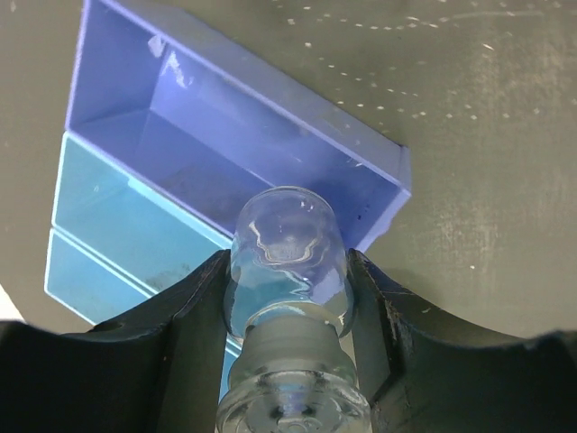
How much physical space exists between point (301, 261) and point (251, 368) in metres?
0.040

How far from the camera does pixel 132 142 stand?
0.209m

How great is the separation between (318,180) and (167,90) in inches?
4.73

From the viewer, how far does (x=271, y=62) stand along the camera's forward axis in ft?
0.699

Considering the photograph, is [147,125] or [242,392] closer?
[242,392]

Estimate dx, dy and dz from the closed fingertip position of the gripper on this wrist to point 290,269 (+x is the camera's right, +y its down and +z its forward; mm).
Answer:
(-2, -2, -33)

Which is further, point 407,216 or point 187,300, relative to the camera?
point 407,216

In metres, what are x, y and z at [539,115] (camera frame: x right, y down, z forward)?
(0.130, -0.054, 0.184)

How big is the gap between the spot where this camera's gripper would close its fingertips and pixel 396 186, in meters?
0.056

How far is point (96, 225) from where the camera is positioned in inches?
9.68

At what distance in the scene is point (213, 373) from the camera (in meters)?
0.110

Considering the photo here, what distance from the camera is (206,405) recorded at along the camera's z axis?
0.102 meters

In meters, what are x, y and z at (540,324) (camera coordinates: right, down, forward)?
(0.167, 0.072, 0.234)

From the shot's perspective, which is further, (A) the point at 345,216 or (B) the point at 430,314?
(A) the point at 345,216

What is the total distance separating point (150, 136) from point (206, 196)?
59 mm

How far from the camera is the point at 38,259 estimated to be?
375mm

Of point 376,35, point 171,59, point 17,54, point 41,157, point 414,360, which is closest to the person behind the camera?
point 414,360

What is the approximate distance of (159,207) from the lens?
28.7cm

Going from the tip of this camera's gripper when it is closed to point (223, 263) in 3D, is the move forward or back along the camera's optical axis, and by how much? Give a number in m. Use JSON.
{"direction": "back", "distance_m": 0.020}

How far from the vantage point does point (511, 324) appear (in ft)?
0.791

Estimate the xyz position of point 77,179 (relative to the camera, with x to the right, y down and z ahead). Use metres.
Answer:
(-0.138, -0.024, 0.223)

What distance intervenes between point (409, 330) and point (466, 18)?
170mm

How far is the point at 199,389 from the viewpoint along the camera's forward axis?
0.315 feet

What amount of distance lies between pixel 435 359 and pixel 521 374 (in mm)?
20

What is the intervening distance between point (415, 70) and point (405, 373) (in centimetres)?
16.5

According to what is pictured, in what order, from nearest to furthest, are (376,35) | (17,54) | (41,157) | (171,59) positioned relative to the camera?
(376,35), (171,59), (17,54), (41,157)

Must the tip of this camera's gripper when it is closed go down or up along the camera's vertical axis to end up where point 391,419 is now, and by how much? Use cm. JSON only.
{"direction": "down", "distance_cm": 3.5}
